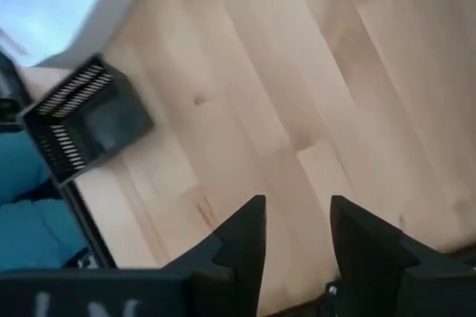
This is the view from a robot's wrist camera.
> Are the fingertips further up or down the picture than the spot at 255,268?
up
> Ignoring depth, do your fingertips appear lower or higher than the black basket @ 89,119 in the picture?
lower
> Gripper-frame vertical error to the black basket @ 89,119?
down by 3.6 centimeters
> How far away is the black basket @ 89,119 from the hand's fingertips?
42.7 centimeters
